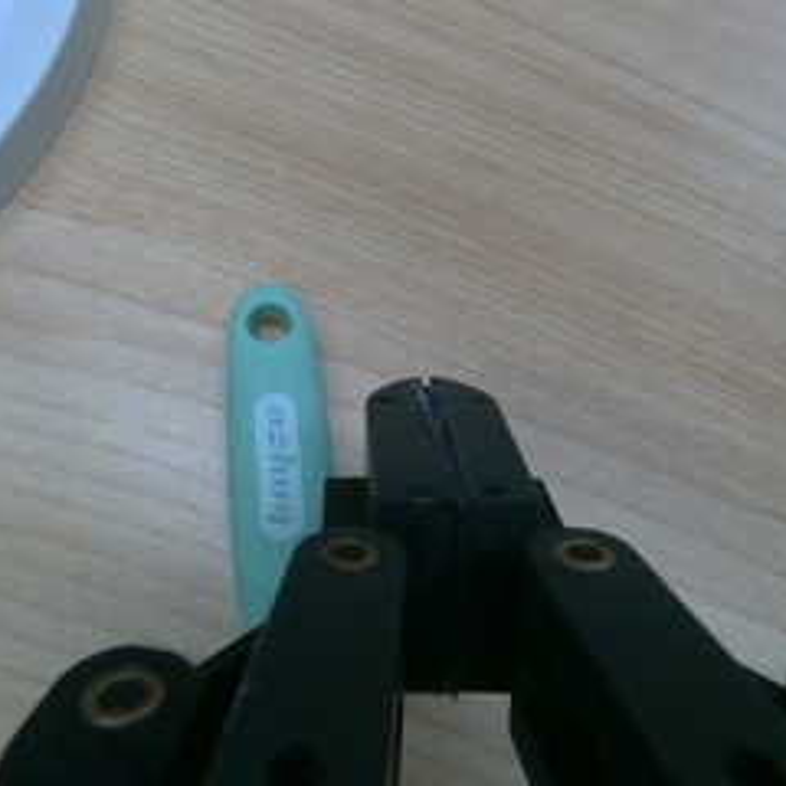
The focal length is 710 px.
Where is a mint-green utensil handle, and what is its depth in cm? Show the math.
Pixel: (276, 443)
Edges: (227, 458), (329, 458)
Size in the image = 329 - 227 = 102 px
Physical size ≈ 1.7 cm
Distance from the camera = focal length × physical size / size in the image = 710 × 1.7 / 102 = 11.8 cm
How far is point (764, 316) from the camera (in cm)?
14.5
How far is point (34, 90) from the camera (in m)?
0.136
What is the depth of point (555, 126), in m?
0.157
